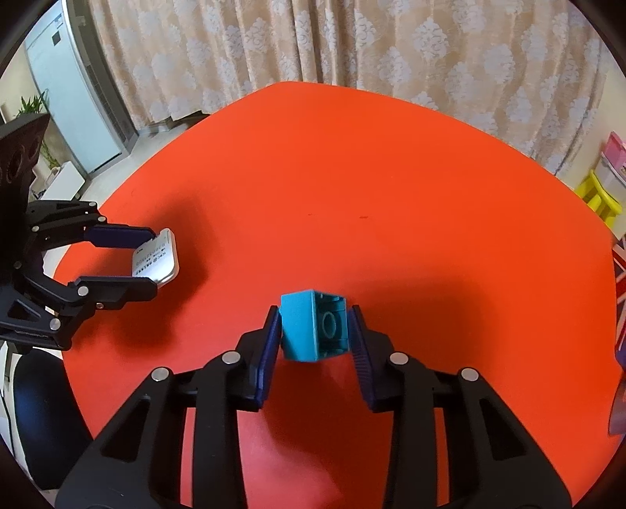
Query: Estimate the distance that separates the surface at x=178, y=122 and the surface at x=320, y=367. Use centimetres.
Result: 196.2cm
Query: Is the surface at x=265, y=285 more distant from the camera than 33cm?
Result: no
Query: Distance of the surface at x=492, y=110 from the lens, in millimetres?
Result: 628mm
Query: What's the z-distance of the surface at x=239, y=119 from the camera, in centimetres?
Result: 28.9cm
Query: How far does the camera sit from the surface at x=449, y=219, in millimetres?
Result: 166mm
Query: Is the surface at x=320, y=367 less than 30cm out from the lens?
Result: yes
